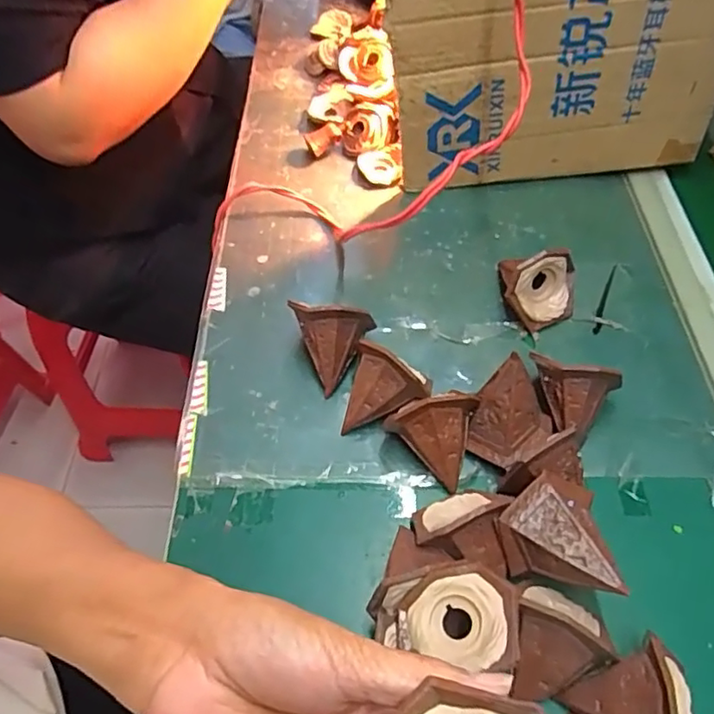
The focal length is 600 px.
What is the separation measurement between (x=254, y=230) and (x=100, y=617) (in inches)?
15.53

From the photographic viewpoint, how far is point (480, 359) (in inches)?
19.11

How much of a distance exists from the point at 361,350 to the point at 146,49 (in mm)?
375

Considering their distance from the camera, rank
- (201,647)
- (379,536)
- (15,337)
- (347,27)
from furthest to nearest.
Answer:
1. (15,337)
2. (347,27)
3. (379,536)
4. (201,647)

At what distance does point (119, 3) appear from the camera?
581 mm

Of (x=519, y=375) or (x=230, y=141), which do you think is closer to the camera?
(x=519, y=375)

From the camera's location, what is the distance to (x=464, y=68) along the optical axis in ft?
1.724

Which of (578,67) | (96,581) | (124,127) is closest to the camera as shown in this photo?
(96,581)

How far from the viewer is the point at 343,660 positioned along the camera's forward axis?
21.0 cm

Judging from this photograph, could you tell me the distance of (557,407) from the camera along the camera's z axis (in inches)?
16.49

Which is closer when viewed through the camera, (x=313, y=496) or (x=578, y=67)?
(x=313, y=496)

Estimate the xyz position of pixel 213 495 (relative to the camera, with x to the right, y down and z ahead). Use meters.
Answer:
(-0.098, 0.096, 0.412)

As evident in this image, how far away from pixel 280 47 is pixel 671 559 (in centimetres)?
72.6

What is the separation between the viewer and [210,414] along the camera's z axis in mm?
450

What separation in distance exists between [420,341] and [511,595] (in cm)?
23.4

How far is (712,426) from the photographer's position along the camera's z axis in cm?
43.0

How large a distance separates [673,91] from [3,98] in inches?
23.99

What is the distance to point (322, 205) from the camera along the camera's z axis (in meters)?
0.595

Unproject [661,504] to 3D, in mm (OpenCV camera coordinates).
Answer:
(210, 102, 398)

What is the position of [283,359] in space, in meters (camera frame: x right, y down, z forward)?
(-0.057, 0.003, 0.477)

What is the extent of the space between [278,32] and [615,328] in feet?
1.975

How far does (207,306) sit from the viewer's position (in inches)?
20.51

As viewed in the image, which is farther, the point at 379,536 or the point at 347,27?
the point at 347,27
